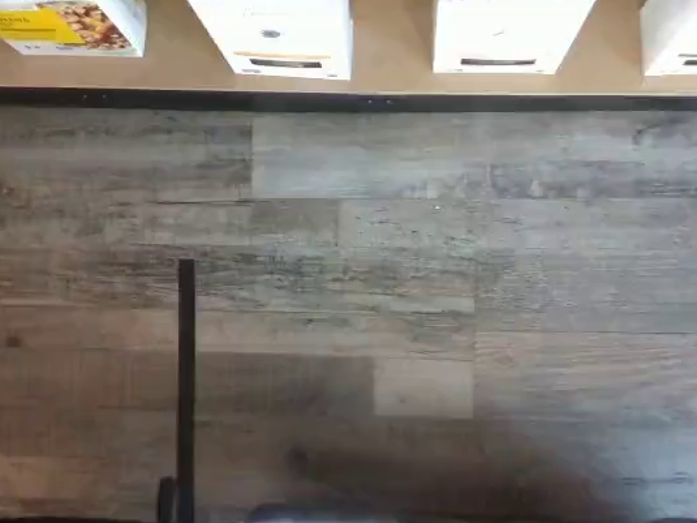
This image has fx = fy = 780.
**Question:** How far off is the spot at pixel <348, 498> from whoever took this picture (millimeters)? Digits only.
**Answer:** 835

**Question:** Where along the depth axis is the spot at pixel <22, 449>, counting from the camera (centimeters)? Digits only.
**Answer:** 86.9

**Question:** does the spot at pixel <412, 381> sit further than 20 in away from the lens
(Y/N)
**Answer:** Y

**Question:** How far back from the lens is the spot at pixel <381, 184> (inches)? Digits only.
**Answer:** 34.2

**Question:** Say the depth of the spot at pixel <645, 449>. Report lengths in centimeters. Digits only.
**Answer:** 81.7

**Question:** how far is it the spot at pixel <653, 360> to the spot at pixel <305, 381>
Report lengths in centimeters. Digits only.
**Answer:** 36.7

